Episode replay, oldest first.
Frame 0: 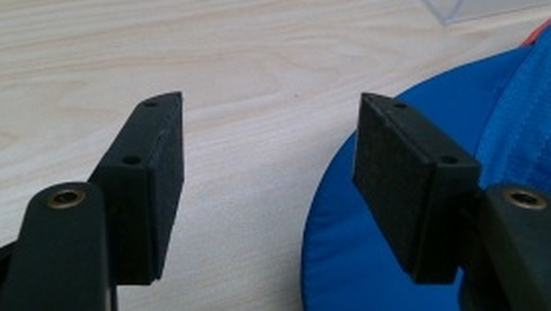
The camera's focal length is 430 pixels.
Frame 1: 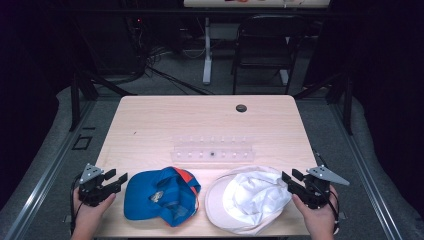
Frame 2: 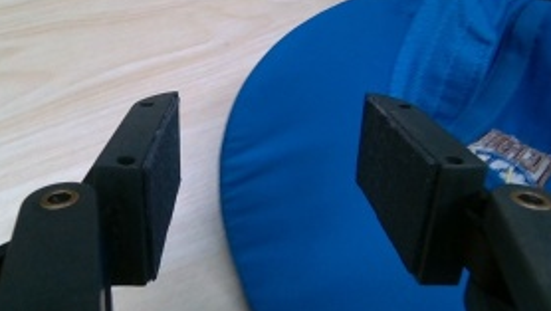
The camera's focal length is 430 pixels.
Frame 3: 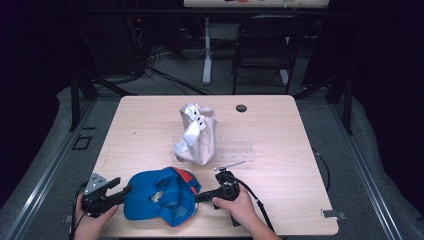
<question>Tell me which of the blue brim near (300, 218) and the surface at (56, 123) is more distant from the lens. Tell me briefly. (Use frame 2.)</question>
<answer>The surface at (56, 123).</answer>
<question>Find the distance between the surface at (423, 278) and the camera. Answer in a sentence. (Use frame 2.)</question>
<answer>The camera is 8.5 centimetres from the surface at (423, 278).</answer>
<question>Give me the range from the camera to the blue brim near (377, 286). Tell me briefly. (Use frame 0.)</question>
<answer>14.3 centimetres, roughly.</answer>
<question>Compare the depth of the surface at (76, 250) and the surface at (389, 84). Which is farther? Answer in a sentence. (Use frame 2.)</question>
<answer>My answer is the surface at (389, 84).</answer>
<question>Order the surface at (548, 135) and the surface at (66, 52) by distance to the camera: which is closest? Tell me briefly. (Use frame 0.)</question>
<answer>the surface at (548, 135)</answer>
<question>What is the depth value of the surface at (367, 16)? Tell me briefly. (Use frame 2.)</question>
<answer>Close to 15.9 centimetres.</answer>
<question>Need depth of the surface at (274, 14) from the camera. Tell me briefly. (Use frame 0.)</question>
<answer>Roughly 22.9 centimetres.</answer>
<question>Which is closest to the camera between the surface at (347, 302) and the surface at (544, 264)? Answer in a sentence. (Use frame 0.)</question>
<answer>That's the surface at (544, 264).</answer>
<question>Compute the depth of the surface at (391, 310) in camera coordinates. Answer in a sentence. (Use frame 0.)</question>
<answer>That's 14.3 centimetres.</answer>
